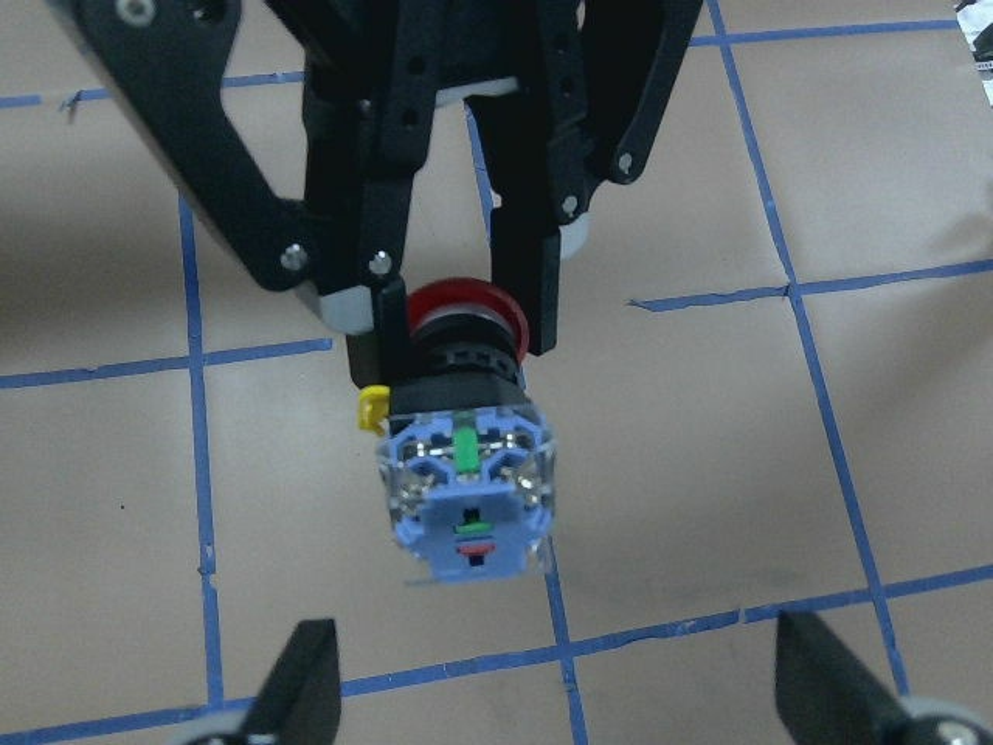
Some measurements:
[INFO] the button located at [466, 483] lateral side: Left
